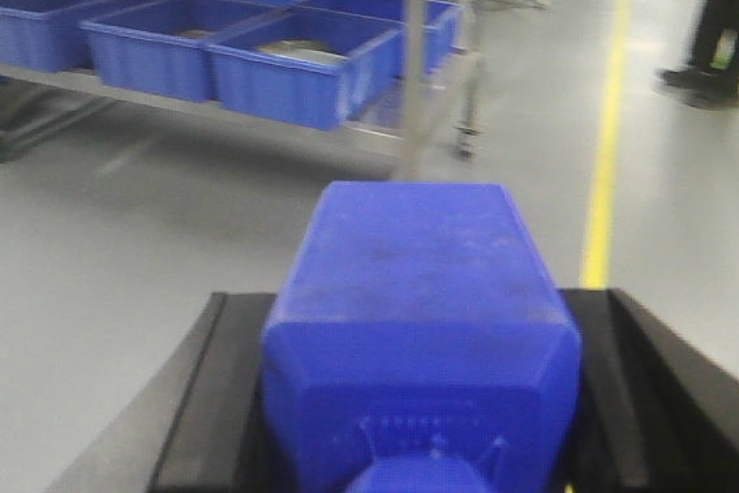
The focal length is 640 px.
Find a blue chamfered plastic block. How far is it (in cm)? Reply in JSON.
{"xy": [421, 335], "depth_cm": 8.3}
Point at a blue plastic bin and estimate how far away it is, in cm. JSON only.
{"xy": [265, 85], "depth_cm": 154.8}
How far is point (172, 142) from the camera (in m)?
2.24
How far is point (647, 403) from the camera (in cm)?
9.0
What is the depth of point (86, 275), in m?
1.61
